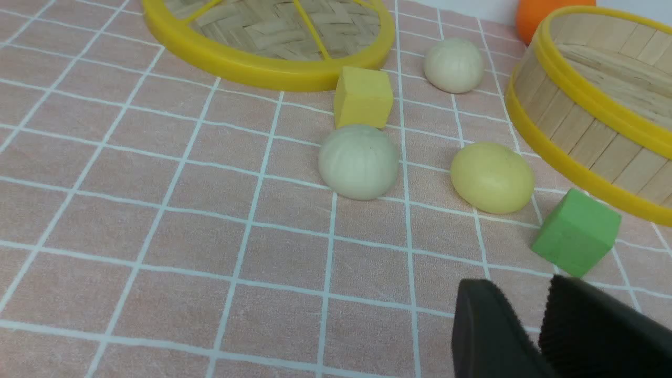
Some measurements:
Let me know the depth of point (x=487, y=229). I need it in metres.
0.322 metres

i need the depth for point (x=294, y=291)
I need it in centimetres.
25.4 centimetres

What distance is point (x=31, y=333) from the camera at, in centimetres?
20.8 centimetres

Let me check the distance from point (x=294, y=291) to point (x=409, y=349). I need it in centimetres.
6.7 centimetres

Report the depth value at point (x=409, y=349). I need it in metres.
0.247 metres

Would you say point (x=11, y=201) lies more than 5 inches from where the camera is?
yes

